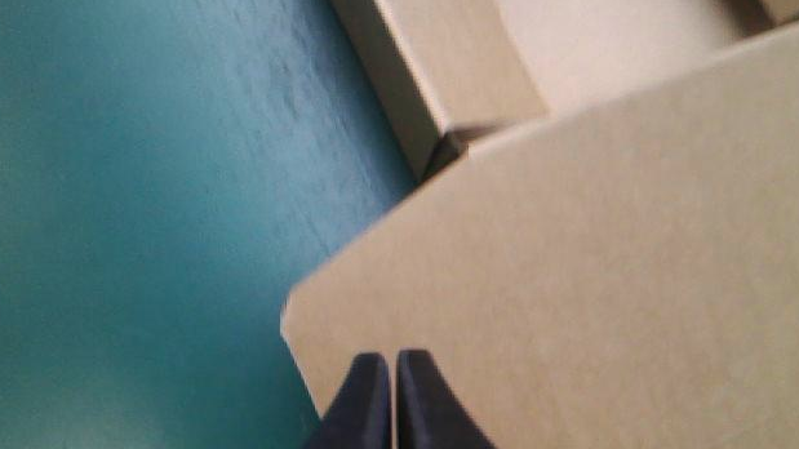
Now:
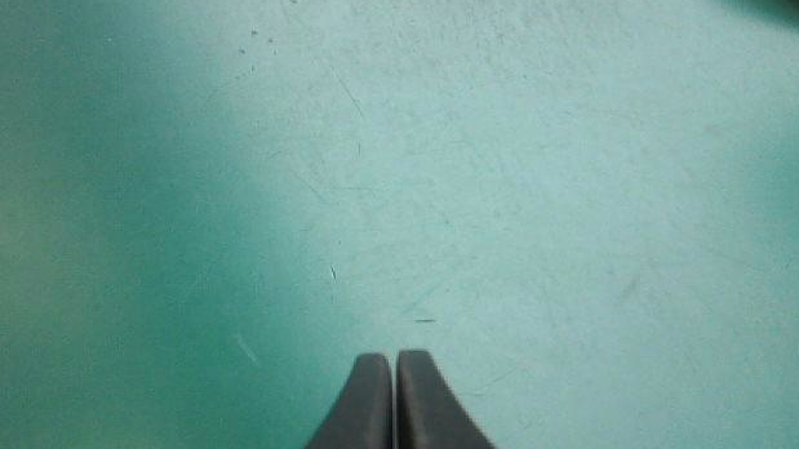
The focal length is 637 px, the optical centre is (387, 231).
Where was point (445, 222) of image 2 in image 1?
hidden
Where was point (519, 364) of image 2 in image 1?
out of view
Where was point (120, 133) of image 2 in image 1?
[86, 286]
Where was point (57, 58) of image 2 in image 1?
[11, 200]
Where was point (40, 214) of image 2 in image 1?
[10, 377]
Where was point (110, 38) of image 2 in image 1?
[66, 176]
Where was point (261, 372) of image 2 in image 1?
out of view
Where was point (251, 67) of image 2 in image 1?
[217, 210]
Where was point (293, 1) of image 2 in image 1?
[258, 134]
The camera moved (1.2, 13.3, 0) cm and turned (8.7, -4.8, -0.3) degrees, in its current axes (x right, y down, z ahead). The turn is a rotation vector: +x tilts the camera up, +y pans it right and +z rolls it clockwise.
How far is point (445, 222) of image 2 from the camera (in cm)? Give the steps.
Same point in image 1: hidden, so can't triangulate
Depth by eye: about 32.4 cm
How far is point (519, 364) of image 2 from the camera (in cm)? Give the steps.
Same point in image 1: out of view, so can't triangulate
Depth by eye: about 29.9 cm
